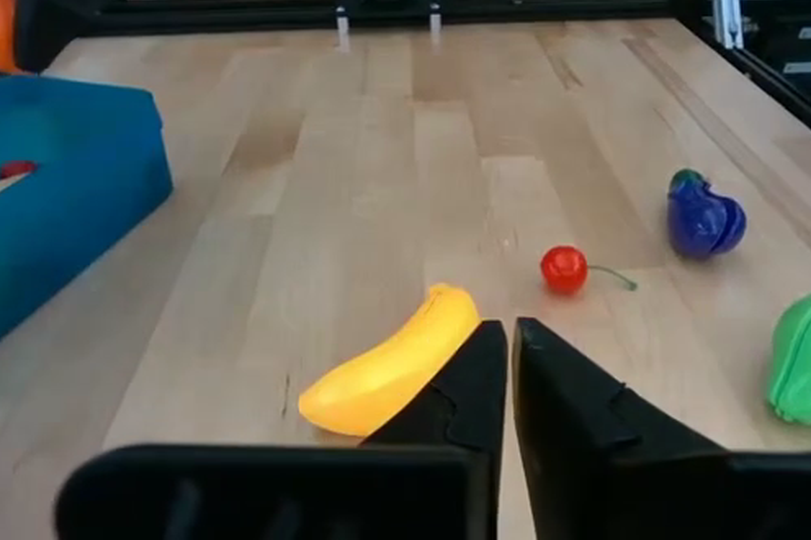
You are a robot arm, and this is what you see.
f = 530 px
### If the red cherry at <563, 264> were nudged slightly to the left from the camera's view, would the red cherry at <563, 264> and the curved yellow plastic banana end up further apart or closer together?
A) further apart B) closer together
B

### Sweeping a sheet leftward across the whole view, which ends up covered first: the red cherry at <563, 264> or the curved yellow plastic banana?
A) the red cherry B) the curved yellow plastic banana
A

